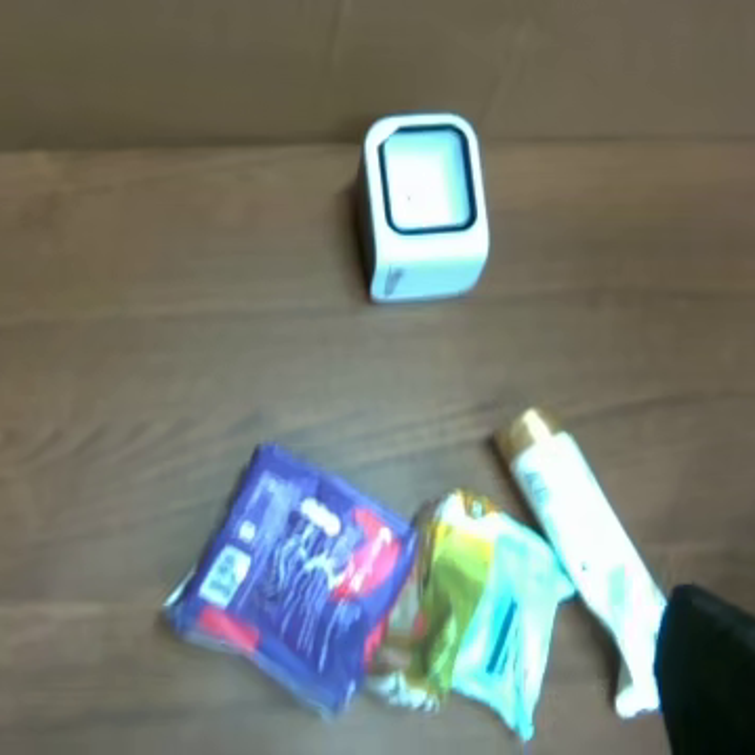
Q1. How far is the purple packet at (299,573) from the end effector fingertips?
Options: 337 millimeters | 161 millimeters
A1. 337 millimeters

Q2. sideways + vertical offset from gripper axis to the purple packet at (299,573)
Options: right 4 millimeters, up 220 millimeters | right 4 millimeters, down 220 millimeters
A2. right 4 millimeters, down 220 millimeters

